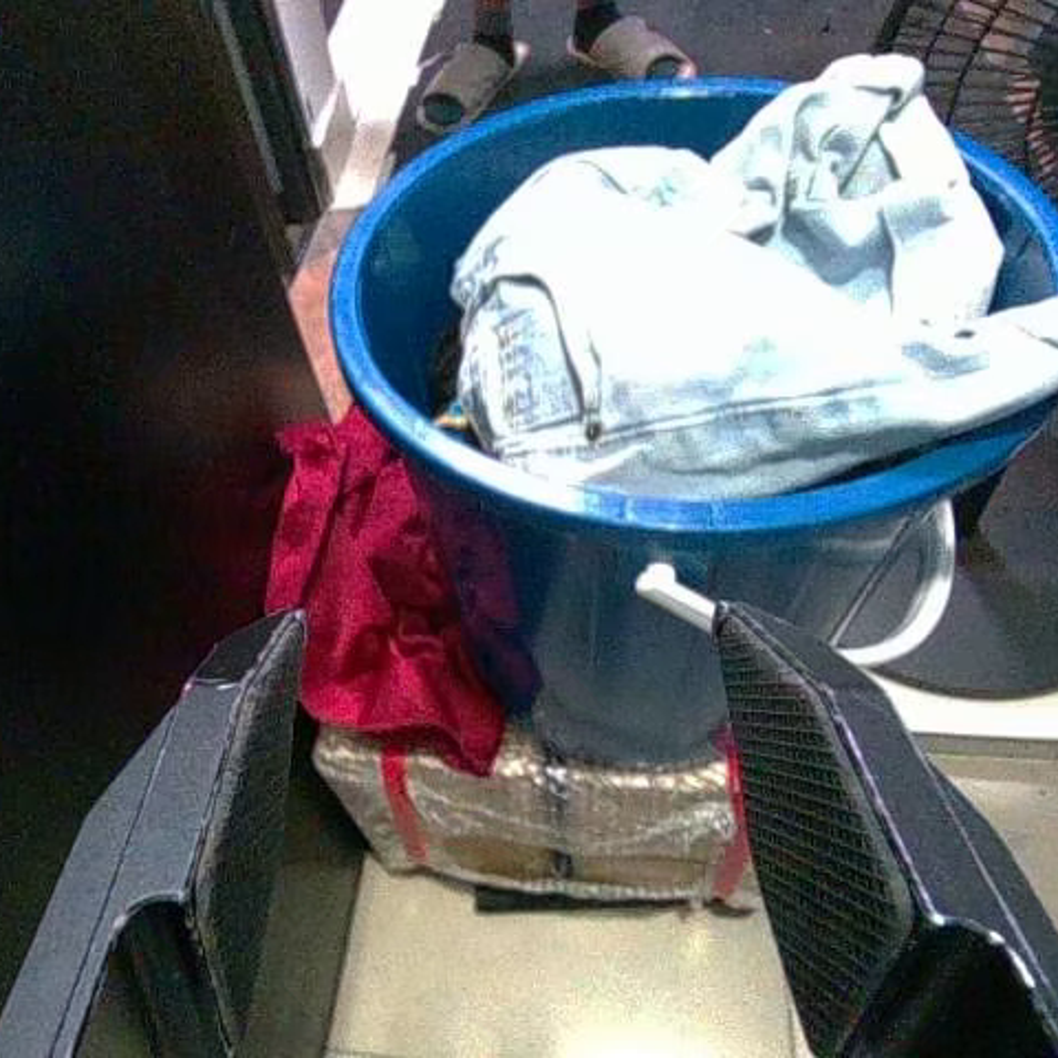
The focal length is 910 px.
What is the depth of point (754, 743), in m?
0.102
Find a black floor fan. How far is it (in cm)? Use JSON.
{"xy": [1010, 65], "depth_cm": 47.8}
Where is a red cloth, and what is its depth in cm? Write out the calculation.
Location: (386, 671)
Endpoints: (292, 429), (416, 742)
Size in the image = sqrt((416 - 292)^2 + (742 - 429)^2) = 337 px
Real size ≈ 21.4 cm
Distance from the camera = focal length * real size / size in the image = 910 * 21.4 / 337 = 57.8 cm
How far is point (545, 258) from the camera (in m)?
0.402
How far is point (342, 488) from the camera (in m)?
0.557
